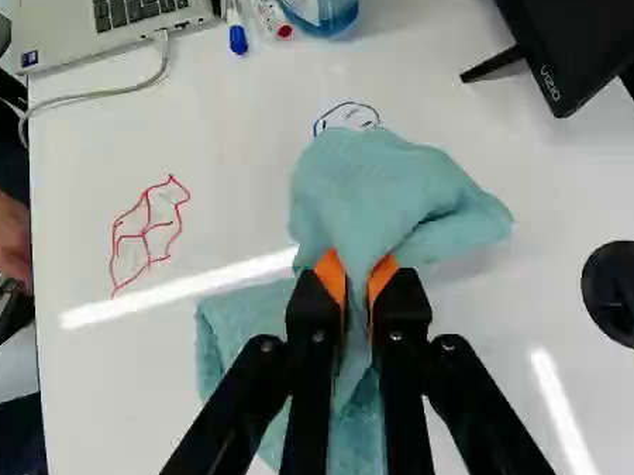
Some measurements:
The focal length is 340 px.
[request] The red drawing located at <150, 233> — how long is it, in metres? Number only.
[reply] 0.100
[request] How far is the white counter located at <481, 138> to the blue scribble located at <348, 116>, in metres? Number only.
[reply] 0.132
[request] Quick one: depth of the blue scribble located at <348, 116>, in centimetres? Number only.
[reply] 33.9
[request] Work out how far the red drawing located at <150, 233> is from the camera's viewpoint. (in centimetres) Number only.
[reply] 31.1
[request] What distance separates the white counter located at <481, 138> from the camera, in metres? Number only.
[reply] 0.329
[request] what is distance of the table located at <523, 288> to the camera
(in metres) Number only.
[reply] 0.288
